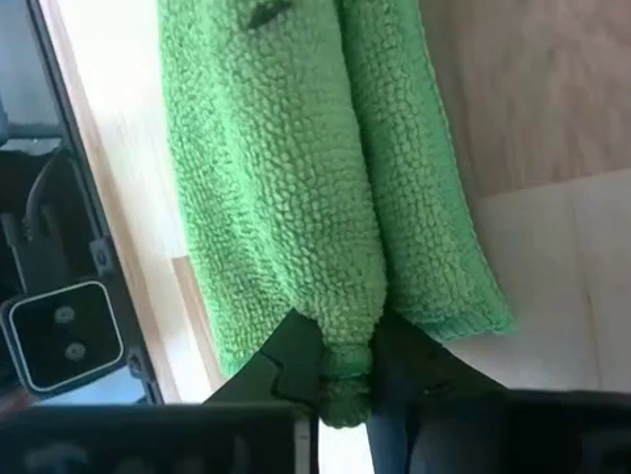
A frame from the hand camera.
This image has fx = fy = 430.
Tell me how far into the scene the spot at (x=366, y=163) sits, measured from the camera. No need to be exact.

roughly 10cm

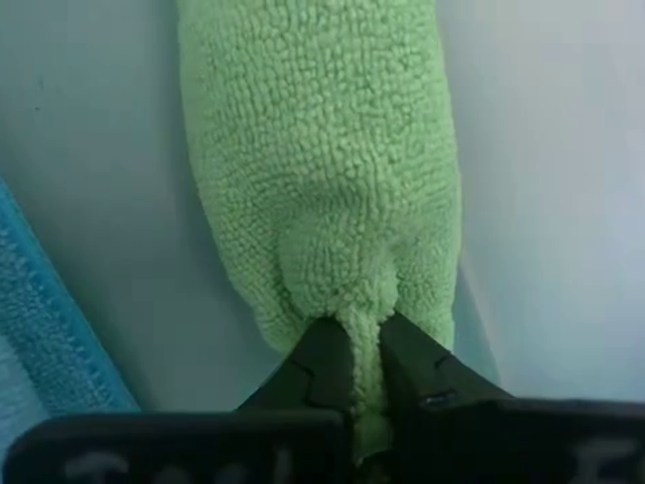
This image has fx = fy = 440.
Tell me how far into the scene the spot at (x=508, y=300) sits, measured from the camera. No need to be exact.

roughly 15cm

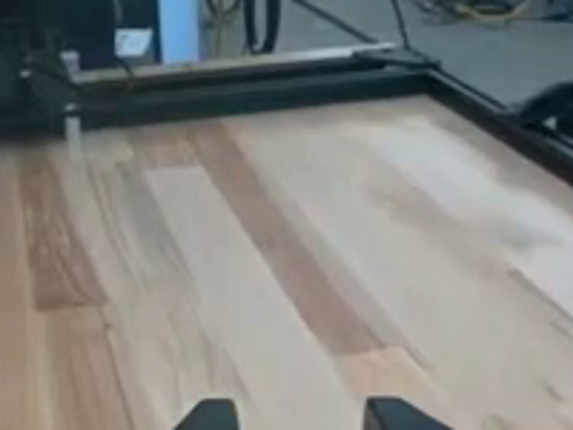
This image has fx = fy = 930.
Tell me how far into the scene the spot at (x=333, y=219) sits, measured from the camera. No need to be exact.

roughly 59cm

